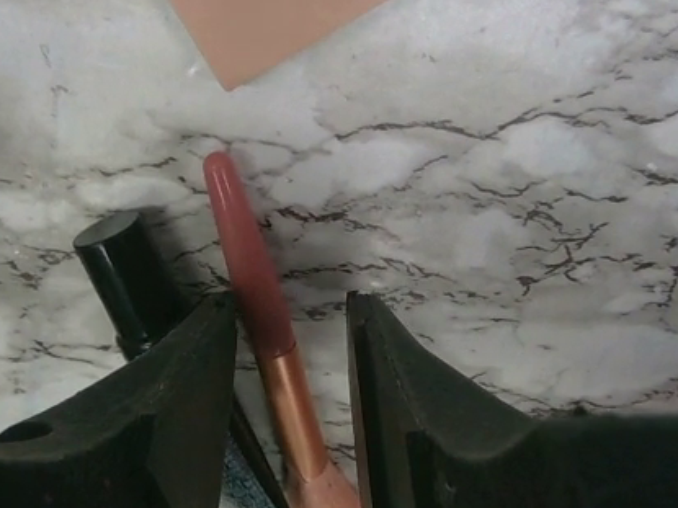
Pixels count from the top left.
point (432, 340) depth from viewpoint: 17 cm
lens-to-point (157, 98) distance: 14 cm
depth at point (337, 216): 15 cm
